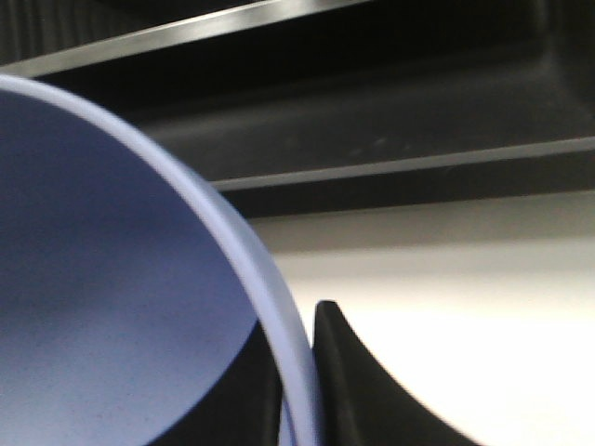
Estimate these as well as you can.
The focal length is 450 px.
Give the depth of the spot at pixel (162, 242) relative to the camera. Reply in plain English. Around 14.5 centimetres.
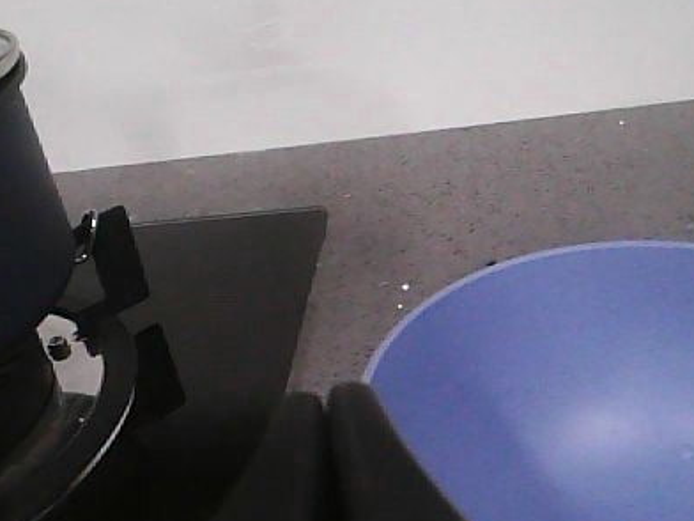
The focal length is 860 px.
Give the depth of the spot at pixel (661, 144) relative to the camera. Reply in plain English. Around 49.7 centimetres.
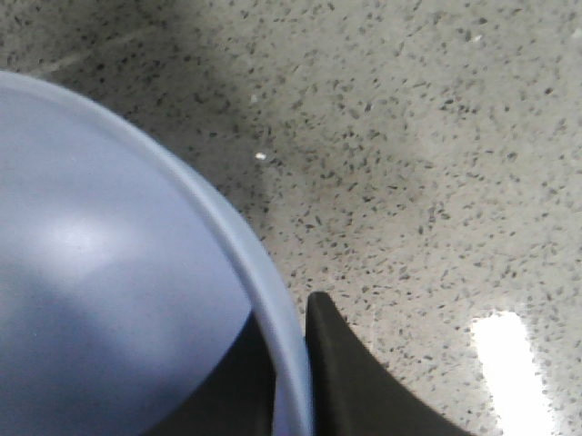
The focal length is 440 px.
Give the depth of the spot at pixel (186, 29) relative to the camera. Reply in plain English. Around 16.6 centimetres.
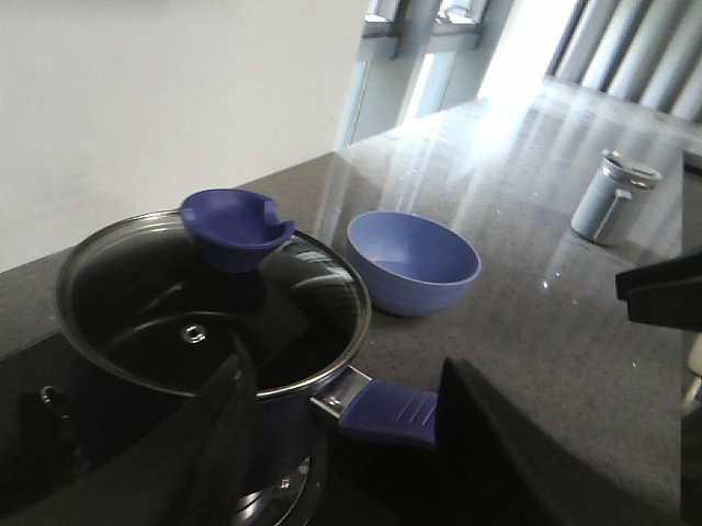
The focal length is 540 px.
Give the depth of the spot at pixel (649, 54) relative to the camera. Reply in plain English. Around 224.8 centimetres.
